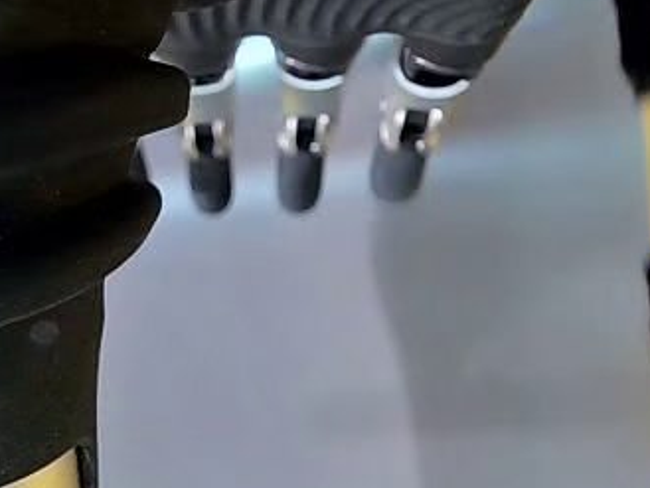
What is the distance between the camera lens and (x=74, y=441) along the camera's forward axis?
0.08 metres

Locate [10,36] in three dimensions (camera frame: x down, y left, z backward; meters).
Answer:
(-0.019, 0.028, -0.051)

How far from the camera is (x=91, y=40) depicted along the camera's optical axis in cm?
5.9

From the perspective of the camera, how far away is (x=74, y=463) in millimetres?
81

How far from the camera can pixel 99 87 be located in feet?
0.19

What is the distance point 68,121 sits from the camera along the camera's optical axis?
0.184ft

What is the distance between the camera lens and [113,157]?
0.07m

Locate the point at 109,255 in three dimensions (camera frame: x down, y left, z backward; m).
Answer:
(0.001, 0.026, -0.068)

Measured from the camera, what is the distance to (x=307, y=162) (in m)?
0.17

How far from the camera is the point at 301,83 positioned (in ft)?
0.48

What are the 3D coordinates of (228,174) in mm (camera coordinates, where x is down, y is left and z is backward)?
(-19, 27, -166)

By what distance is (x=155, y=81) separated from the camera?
6.6cm
